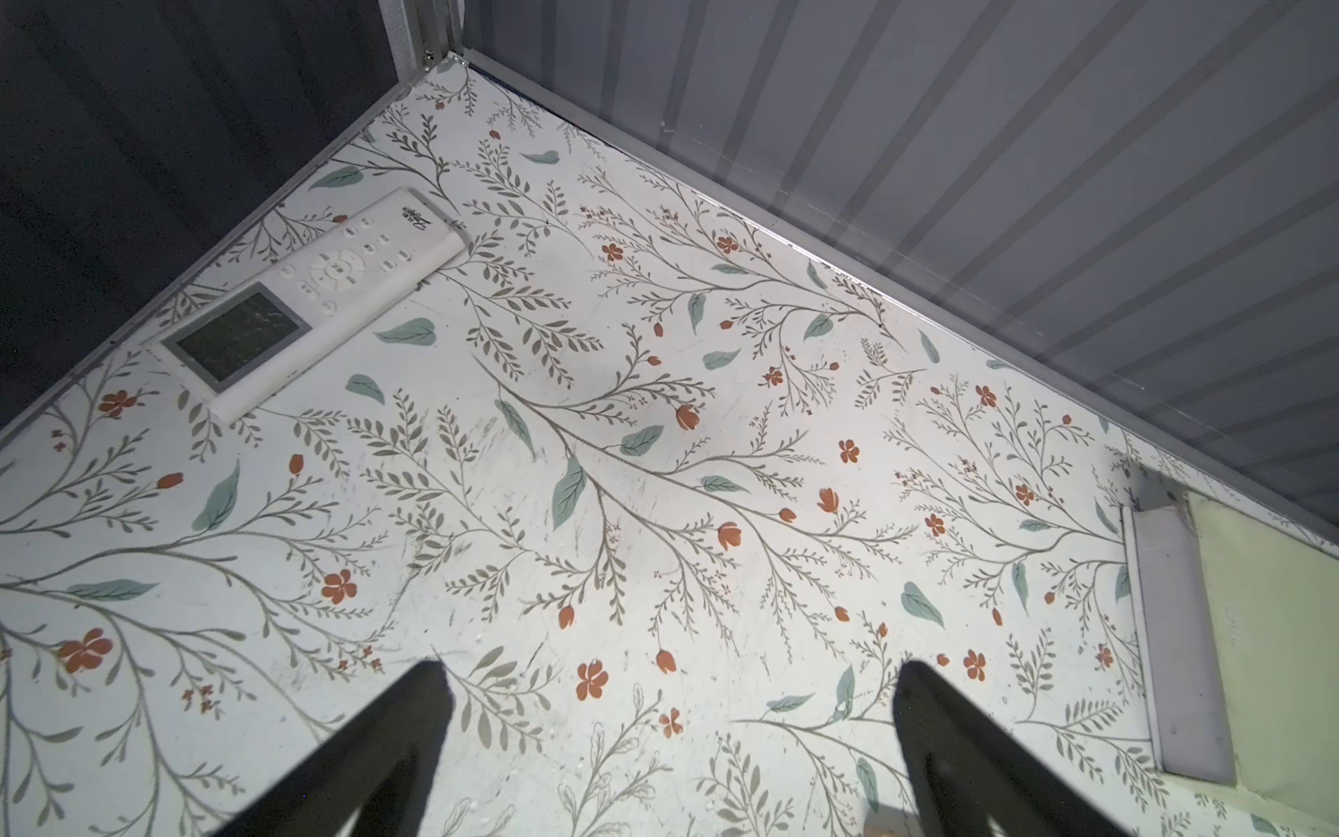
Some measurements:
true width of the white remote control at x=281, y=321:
5.5 centimetres
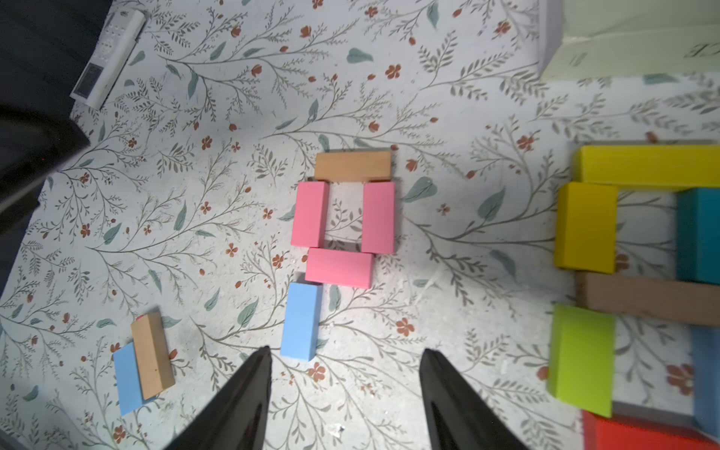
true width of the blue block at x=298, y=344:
3.1 centimetres
